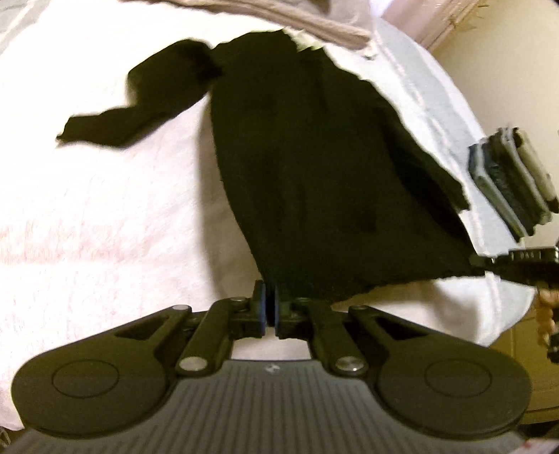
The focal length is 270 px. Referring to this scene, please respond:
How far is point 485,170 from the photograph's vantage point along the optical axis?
635mm

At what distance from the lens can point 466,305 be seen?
1.323 ft

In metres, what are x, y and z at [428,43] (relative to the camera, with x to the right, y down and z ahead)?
(1.218, -1.528, 1.543)

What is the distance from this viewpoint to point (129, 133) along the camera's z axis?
27.8cm

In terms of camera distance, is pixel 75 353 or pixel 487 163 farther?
pixel 487 163

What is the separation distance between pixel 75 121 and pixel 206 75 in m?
0.20

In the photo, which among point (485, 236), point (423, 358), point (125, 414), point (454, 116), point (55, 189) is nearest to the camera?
point (125, 414)

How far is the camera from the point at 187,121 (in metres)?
0.32

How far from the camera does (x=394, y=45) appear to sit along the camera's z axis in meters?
0.85

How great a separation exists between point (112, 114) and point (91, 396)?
1.143 ft

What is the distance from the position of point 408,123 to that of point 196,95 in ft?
1.65

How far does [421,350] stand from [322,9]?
782 mm

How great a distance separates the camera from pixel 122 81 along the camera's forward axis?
319 mm

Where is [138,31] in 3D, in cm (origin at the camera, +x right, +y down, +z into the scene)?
(-28.5, -40.2, 37.7)

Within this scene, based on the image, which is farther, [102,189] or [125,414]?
[102,189]

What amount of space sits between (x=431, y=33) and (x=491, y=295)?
2.12 m

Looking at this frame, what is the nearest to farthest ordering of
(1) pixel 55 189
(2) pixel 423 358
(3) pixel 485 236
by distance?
(2) pixel 423 358, (1) pixel 55 189, (3) pixel 485 236

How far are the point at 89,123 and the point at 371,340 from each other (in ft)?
1.23

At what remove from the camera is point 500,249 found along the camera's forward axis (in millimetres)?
561

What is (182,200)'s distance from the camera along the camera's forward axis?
0.919 feet

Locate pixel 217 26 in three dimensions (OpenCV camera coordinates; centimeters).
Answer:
(-14.0, -45.6, 46.6)

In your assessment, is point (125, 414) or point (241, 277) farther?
point (241, 277)

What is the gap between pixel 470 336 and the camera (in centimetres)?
38.0
